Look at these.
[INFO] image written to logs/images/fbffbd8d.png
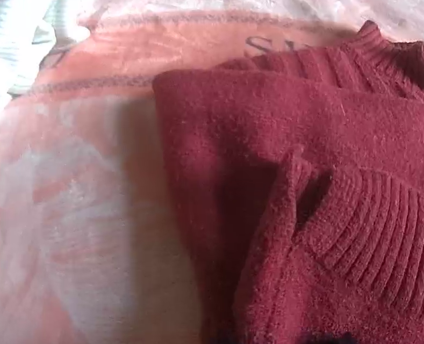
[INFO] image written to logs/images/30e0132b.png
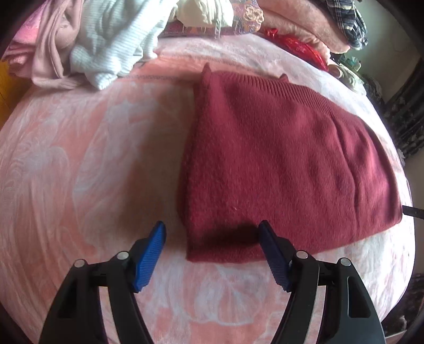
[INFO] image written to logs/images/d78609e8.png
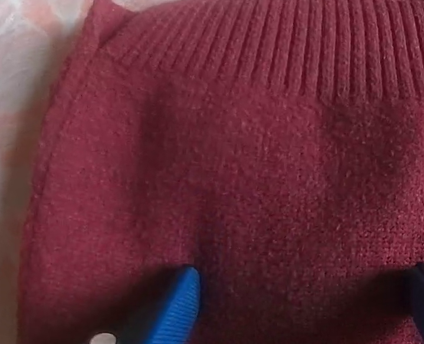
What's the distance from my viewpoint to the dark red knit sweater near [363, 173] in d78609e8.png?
About 113 millimetres from the camera.
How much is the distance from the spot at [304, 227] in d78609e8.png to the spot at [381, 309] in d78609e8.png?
About 36 millimetres, straight-line.
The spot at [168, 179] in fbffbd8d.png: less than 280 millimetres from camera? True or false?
true
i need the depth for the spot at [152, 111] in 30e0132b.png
Roughly 198 millimetres.
